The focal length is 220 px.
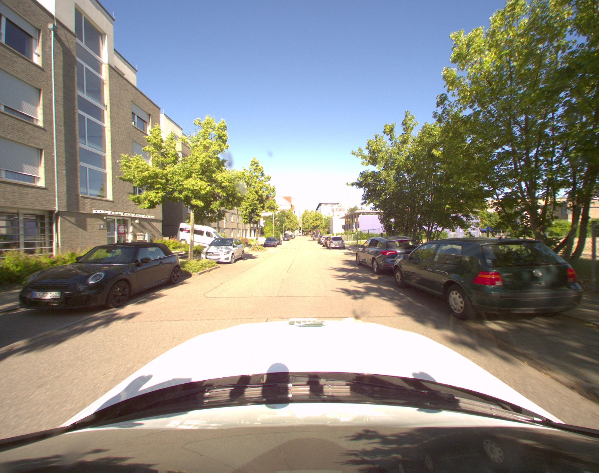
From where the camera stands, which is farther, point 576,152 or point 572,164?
point 572,164

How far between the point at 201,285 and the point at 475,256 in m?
7.50

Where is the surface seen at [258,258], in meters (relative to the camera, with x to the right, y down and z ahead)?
(-3.41, 1.72, 16.91)

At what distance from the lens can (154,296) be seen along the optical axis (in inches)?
247

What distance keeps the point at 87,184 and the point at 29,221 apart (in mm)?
5146

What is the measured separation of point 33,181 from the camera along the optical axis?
10796 mm

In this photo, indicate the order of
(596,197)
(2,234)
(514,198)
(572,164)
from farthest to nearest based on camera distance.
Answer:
1. (2,234)
2. (514,198)
3. (596,197)
4. (572,164)

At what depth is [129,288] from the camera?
5.51 m

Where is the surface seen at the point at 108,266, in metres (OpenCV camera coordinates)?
(-4.69, 0.75, 5.40)

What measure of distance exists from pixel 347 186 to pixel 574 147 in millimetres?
12914

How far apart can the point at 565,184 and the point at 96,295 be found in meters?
14.0

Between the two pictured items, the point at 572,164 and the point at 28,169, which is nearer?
the point at 572,164

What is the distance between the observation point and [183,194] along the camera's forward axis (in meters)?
9.96

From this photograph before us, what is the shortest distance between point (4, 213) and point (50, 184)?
2147mm

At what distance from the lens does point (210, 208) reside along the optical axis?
35.7 feet

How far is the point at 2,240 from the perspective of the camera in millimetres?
9975

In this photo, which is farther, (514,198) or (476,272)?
(514,198)

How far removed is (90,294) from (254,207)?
18.9 m

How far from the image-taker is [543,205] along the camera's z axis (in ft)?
22.8

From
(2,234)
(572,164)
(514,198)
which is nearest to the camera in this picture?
(572,164)

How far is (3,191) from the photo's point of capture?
9392mm

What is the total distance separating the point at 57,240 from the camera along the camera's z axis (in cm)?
1161

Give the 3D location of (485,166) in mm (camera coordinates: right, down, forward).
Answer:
(6265, -2324, 7730)
